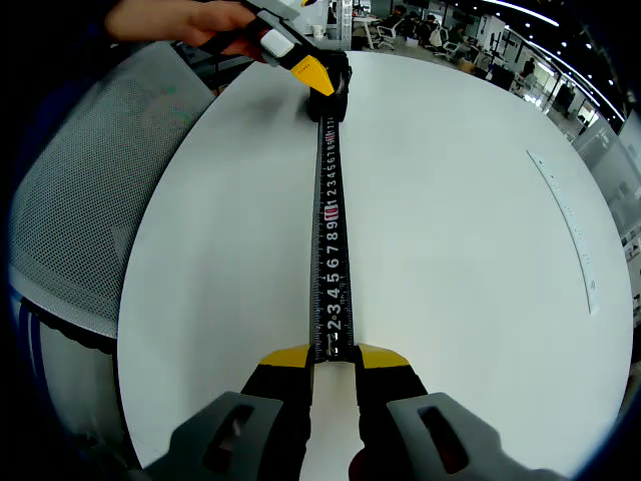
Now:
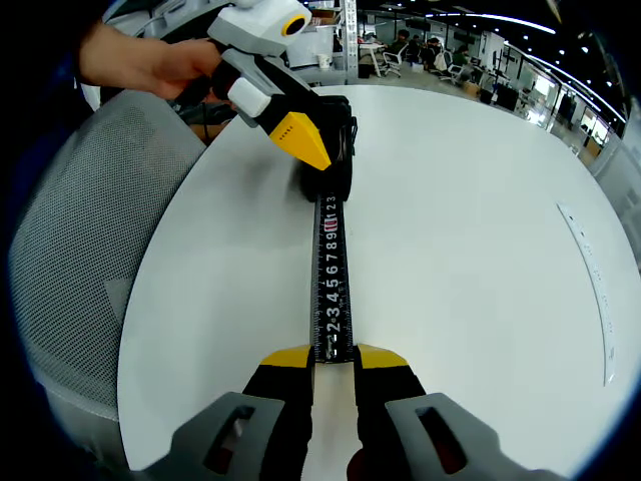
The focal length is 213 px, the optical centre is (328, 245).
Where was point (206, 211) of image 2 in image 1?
[224, 137]
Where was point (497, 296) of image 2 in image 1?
[467, 193]
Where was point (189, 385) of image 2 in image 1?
[204, 264]
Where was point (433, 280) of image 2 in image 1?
[412, 173]
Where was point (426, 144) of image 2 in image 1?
[408, 95]
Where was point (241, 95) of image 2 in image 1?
[272, 41]
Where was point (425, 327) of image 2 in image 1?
[408, 201]
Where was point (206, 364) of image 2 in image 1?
[224, 239]
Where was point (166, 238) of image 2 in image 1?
[185, 161]
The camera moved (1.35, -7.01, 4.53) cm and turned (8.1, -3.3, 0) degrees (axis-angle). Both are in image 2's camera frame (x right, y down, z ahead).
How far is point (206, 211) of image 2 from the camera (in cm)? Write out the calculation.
In image 1: (224, 137)
Lens distortion: too large to triangulate
Depth ≈ 20.7 cm
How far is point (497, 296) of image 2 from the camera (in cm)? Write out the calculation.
In image 1: (467, 193)
Lens distortion: too large to triangulate
Depth ≈ 13.1 cm
